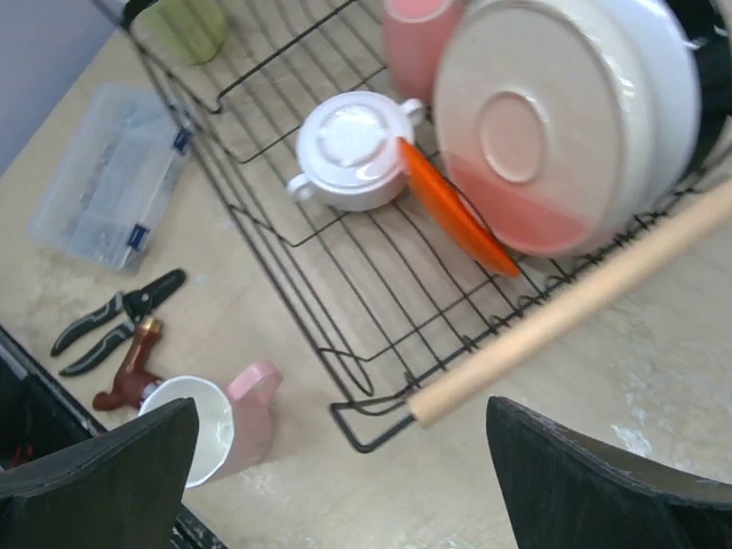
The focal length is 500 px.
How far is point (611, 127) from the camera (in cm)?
30.9
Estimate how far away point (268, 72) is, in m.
0.575
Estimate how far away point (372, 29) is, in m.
0.556
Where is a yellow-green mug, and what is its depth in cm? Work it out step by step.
Position in the image: (185, 24)
Edges: (149, 33), (227, 33)
Span in pixels = 227 - 149 = 78 px
Actual span ~ 8.9 cm
Depth = focal length * actual span / span in pixels = 500 * 8.9 / 78 = 57.1 cm
